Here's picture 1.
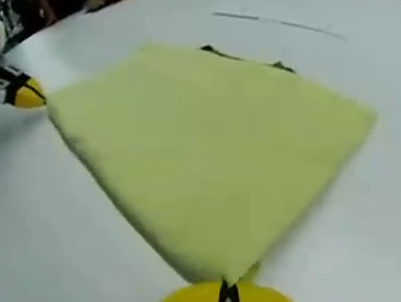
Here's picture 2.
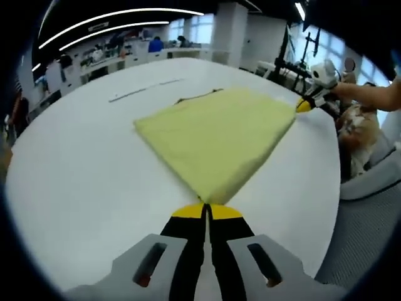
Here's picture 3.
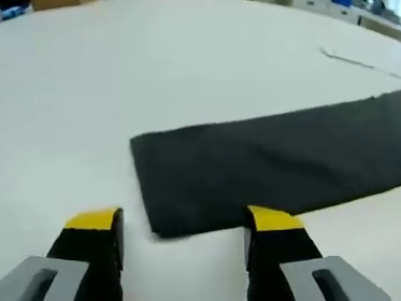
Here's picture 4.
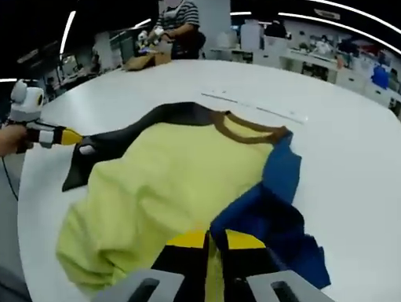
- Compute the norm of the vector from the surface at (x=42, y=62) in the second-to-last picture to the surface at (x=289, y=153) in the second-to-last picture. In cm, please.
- Straight-line distance, the surface at (x=42, y=62) in the second-to-last picture to the surface at (x=289, y=153) in the second-to-last picture: 41.1 centimeters.
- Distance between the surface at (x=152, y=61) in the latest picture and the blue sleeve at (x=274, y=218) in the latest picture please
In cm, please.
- The actual distance between the surface at (x=152, y=61) in the latest picture and the blue sleeve at (x=274, y=218) in the latest picture is close to 124.6 centimeters.
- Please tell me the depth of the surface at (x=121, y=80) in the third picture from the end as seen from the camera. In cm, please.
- Along the camera's viewing axis, the surface at (x=121, y=80) in the third picture from the end is 47.6 centimeters out.
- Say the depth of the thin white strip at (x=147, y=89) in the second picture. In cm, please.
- The picture puts the thin white strip at (x=147, y=89) in the second picture at a depth of 36.5 centimeters.
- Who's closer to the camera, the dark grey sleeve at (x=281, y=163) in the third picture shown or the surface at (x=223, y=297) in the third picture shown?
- Comparing the dark grey sleeve at (x=281, y=163) in the third picture shown with the surface at (x=223, y=297) in the third picture shown, the nearer to the camera is the surface at (x=223, y=297) in the third picture shown.
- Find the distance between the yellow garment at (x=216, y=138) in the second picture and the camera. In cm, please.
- The camera sees the yellow garment at (x=216, y=138) in the second picture at a depth of 21.1 centimeters.
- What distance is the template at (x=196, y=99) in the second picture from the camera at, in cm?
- The camera sees the template at (x=196, y=99) in the second picture at a depth of 30.8 centimeters.
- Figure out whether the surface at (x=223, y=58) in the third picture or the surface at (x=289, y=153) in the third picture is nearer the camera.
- Between the surface at (x=223, y=58) in the third picture and the surface at (x=289, y=153) in the third picture, the nearer to the camera turns out to be the surface at (x=289, y=153) in the third picture.
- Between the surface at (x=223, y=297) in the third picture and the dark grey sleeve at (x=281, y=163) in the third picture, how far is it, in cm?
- The vector from the dark grey sleeve at (x=281, y=163) in the third picture to the surface at (x=223, y=297) in the third picture has a length of 11.2 centimeters.
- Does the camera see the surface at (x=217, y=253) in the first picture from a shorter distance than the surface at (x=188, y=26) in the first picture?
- yes
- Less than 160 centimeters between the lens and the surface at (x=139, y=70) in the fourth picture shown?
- yes
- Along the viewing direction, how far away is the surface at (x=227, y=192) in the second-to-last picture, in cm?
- Relative to the camera, the surface at (x=227, y=192) in the second-to-last picture sits at a depth of 15.5 centimeters.
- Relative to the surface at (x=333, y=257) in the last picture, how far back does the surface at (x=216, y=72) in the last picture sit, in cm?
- Compared with the surface at (x=333, y=257) in the last picture, the surface at (x=216, y=72) in the last picture is farther from the lens by 59.0 centimeters.
